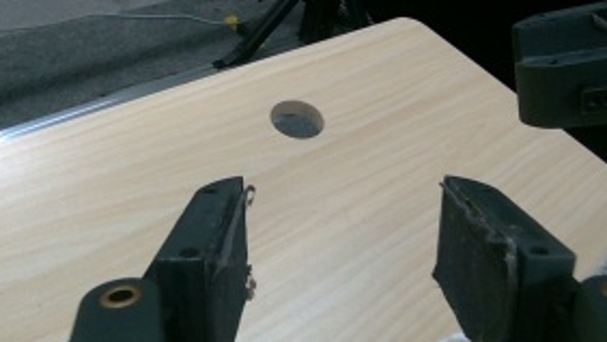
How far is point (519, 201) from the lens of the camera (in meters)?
0.409

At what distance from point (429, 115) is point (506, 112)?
9.4 centimetres

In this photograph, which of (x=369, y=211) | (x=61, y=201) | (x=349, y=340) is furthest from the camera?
(x=369, y=211)

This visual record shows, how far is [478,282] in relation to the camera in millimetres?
82

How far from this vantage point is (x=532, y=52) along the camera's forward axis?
18.5 centimetres

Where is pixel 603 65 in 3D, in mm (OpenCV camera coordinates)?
(91, -32, 140)

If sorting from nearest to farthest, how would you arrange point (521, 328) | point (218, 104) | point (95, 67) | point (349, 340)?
point (521, 328)
point (349, 340)
point (218, 104)
point (95, 67)

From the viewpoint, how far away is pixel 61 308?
10.86 inches

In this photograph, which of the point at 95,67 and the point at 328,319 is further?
the point at 95,67

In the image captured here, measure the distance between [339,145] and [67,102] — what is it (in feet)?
3.470

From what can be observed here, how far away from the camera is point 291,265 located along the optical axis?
1.066 ft

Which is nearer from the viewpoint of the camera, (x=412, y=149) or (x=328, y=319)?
(x=328, y=319)

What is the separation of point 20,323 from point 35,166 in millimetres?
119

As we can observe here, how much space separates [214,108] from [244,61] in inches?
41.16

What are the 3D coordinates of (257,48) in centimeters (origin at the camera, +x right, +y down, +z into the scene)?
(-13.8, -36.6, 140.6)

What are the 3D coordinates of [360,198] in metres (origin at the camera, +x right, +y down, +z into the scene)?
(0.046, 0.023, 0.376)

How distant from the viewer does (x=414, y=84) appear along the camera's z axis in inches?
19.28

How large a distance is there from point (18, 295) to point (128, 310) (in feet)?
0.856

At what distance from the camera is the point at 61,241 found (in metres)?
0.303

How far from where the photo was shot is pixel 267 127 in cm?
40.8

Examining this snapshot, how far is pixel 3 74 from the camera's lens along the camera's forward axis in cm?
123.6

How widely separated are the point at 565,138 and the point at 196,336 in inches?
19.74

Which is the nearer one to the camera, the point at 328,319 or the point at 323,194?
the point at 328,319
